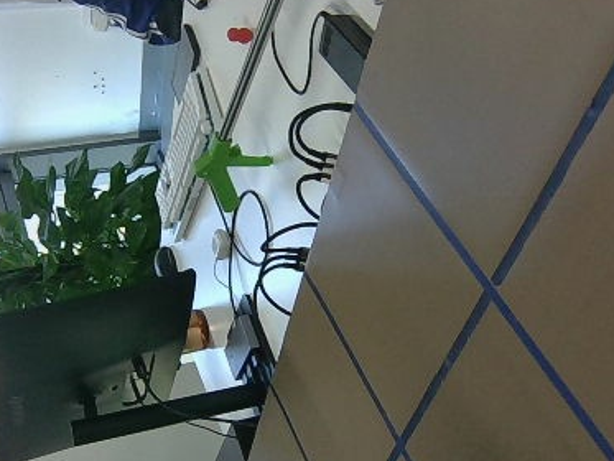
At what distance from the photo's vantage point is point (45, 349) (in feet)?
3.45

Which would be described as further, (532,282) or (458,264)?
(458,264)

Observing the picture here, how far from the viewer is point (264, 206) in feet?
3.83

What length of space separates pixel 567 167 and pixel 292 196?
1.962 ft

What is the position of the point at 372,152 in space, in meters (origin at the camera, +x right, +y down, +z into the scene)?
(0.061, -0.073, 0.723)

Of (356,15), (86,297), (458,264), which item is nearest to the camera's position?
(458,264)

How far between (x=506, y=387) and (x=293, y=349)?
0.41m

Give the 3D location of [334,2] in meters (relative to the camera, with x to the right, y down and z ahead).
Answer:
(0.031, -0.259, 0.888)

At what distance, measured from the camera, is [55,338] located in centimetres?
104.3

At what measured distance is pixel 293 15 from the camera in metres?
0.98

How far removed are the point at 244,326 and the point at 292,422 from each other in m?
0.30

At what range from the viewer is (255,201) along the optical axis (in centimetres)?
119.9

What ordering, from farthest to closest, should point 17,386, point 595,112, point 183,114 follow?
point 183,114, point 17,386, point 595,112

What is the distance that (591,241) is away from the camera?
500mm

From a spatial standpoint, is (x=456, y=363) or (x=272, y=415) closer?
(x=456, y=363)

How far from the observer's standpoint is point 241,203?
1267 millimetres

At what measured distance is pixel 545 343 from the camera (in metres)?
0.55

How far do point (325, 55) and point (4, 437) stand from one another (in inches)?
30.72

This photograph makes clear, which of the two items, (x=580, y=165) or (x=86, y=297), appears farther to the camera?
(x=86, y=297)

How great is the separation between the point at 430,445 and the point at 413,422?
0.03m

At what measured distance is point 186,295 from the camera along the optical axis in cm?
112.5

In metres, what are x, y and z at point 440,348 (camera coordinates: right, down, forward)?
(0.116, 0.103, 0.673)

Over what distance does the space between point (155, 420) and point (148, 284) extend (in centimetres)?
27.4
